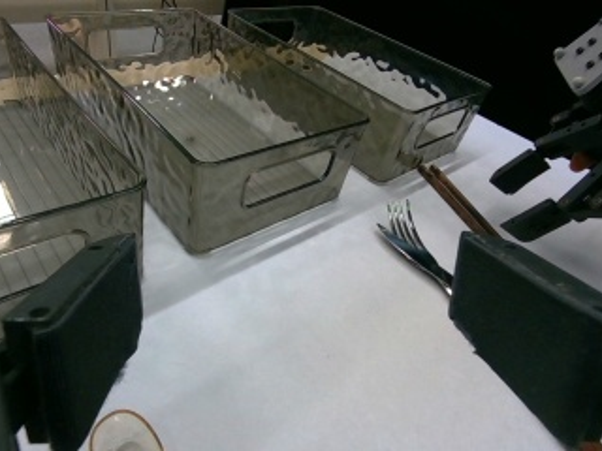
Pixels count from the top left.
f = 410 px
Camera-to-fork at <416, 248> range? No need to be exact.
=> 324 mm.
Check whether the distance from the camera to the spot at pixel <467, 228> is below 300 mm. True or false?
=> False.
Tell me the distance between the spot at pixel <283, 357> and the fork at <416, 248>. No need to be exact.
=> 147 mm.
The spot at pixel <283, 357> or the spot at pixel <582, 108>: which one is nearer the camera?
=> The spot at pixel <283, 357>.
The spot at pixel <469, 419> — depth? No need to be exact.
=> 230 mm.
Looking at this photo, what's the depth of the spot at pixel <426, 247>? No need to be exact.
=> 337 mm.
